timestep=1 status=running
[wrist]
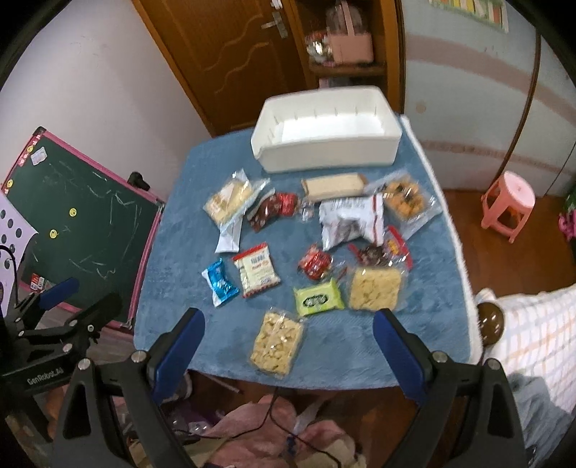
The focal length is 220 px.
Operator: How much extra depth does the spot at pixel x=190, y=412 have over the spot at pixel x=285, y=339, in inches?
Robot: roughly 20.6 inches
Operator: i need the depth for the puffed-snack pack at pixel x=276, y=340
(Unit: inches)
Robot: roughly 11.7 inches
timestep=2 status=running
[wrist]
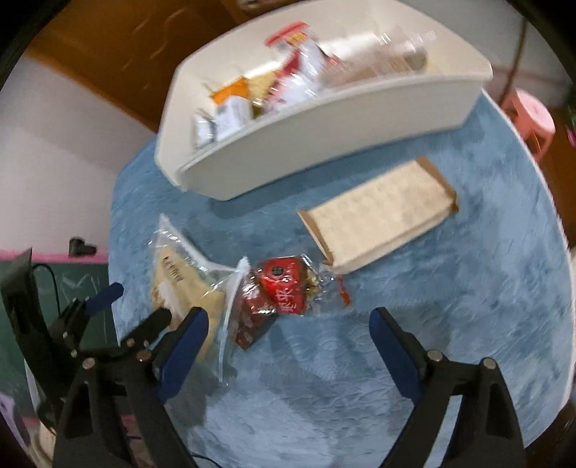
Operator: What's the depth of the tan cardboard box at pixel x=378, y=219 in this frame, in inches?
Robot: roughly 5.8 inches
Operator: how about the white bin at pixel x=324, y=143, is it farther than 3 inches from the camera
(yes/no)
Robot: yes
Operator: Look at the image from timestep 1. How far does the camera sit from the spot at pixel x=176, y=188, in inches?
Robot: roughly 22.7 inches
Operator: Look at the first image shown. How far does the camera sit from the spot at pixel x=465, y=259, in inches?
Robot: roughly 35.0 inches
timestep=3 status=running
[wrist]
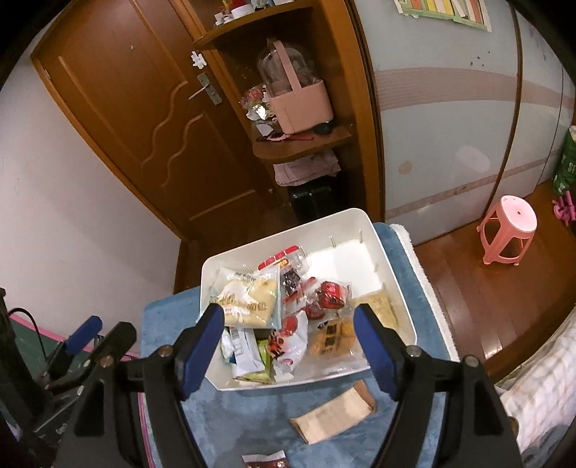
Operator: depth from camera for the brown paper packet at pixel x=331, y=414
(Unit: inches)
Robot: roughly 10.0 inches
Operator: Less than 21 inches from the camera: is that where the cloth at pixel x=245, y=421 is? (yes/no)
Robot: yes
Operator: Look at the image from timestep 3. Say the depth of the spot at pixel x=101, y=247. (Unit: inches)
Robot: roughly 33.4 inches
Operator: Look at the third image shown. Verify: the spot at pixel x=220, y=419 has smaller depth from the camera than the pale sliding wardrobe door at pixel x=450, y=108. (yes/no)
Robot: yes
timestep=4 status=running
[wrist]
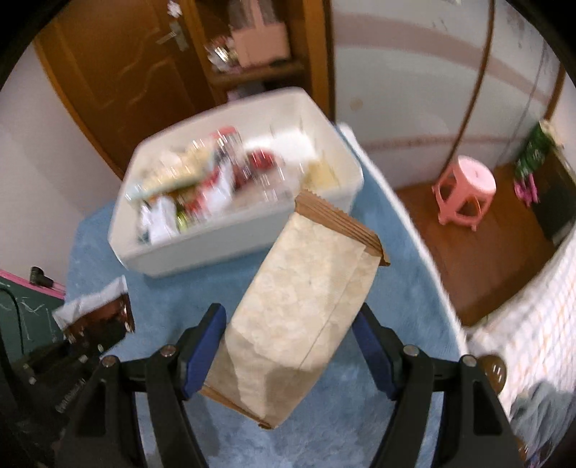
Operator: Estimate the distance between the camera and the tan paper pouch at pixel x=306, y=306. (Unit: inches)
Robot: roughly 4.0 inches
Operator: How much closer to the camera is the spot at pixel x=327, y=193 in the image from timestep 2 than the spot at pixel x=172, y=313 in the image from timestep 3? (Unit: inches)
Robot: 11.3 inches
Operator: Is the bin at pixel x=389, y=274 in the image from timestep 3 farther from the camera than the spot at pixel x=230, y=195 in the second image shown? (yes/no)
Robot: yes
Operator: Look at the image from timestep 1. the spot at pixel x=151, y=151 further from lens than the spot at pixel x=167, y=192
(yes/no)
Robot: no
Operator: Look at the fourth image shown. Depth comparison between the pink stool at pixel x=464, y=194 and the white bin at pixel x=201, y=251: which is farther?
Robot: the pink stool
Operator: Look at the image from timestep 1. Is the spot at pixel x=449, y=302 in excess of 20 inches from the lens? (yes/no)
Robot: no
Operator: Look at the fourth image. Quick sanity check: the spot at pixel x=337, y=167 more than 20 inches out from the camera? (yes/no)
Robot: no
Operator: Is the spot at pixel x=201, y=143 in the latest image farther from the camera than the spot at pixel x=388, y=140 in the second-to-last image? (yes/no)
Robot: no
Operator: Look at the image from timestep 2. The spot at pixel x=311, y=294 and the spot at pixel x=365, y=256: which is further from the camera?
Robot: the spot at pixel x=311, y=294
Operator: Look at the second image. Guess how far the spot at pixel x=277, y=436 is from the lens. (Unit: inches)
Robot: roughly 6.5 inches
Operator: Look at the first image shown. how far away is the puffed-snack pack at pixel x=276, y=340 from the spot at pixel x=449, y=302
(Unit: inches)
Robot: roughly 10.9 inches
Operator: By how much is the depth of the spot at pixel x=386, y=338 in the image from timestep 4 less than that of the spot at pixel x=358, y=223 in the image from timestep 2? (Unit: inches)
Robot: 2.7 inches
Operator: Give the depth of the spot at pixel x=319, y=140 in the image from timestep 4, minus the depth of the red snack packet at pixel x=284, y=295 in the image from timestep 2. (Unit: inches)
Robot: 6.0 inches
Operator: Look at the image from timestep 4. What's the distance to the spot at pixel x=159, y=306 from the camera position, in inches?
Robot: roughly 10.8 inches
